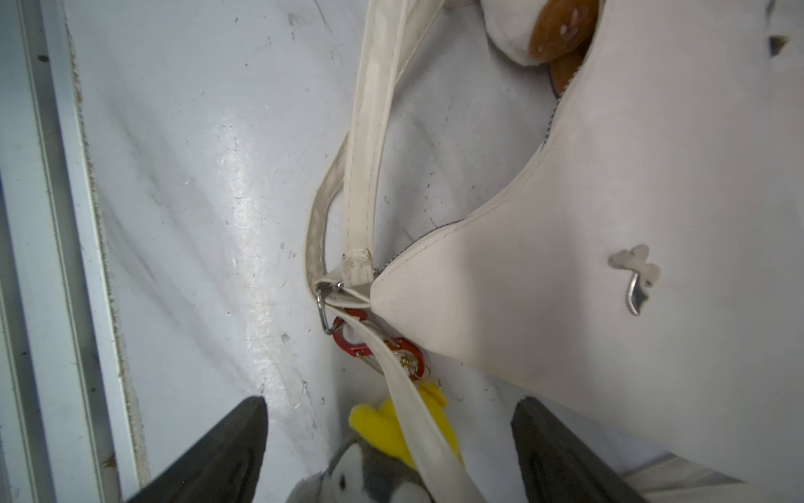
Operator: how far is the grey toy at (369, 478) off the gripper centerline, left or right?
Robot: Should be 0.8 cm left.
Operator: left shift needed to align gripper with the red clip at (348, 340)? Write 1 for yes and 0 for no.
Robot: 1
Operator: The red clip at (348, 340) is how far from the camera?
Robot: It's roughly 14.8 cm from the lens.
Operator: Please report the distance between the lens and the grey toy at (369, 478).
Robot: Looks like 10.0 cm.
